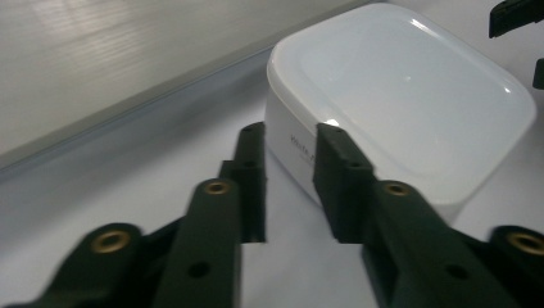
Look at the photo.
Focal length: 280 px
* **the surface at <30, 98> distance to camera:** 16.0 cm
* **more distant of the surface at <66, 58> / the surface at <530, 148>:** the surface at <530, 148>
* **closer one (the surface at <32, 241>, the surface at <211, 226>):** the surface at <211, 226>
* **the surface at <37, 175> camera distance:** 15.2 cm
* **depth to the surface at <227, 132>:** 18.6 cm
